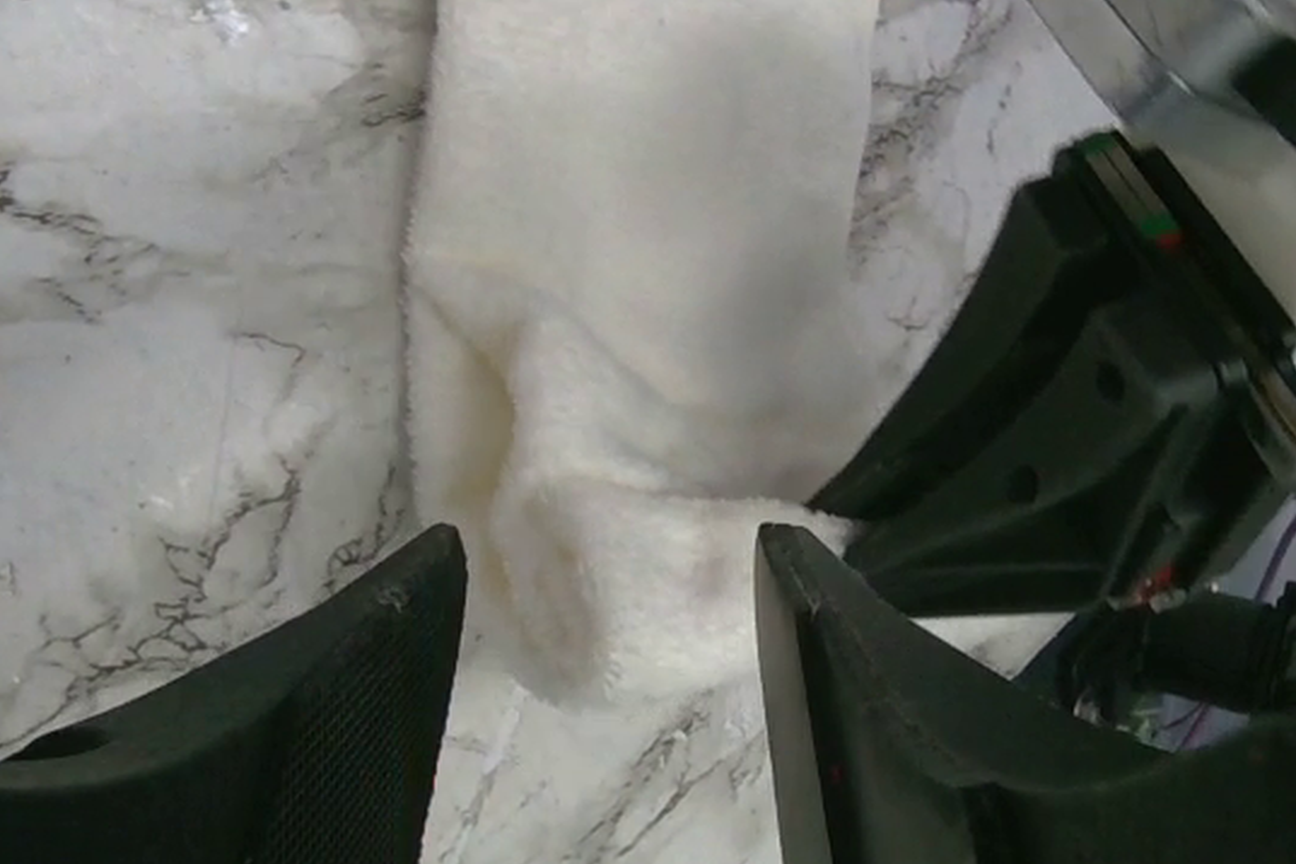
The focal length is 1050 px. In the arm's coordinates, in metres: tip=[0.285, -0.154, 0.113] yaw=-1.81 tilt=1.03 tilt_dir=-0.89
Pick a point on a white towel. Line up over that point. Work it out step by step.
White towel: at (645, 401)
Spot straight below the gripper: (277, 461)
Gap right in the picture: about 0.083 m
Gap up in the picture: about 0.008 m
Picture right, in the arm's axes = (cos(yaw), sin(yaw)) = (cos(-1.81), sin(-1.81)) = (-0.237, -0.972)
Picture up, in the arm's axes = (-sin(yaw), cos(yaw)) = (0.972, -0.237)
Move = gap right * picture right + gap up * picture up = 0.083 * (-0.237, -0.972) + 0.008 * (0.972, -0.237) = (-0.012, -0.083) m
Goal = tip + move = (0.285, -0.154) + (-0.012, -0.083) = (0.273, -0.237) m
Distance to move = sqrt((-0.012)^2 + (-0.083)^2) = 0.084 m
Lined up before the move (within 0.02 m)? 0.084 >= 0.02, so no
